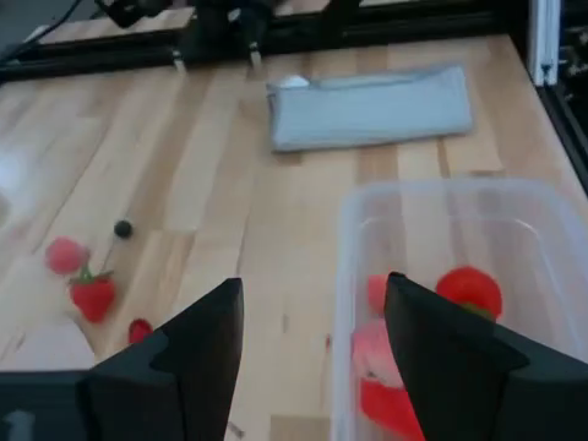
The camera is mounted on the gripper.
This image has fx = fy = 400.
In the real world, how wide is the strawberry in centimetres?
That'd be about 3.6 cm.

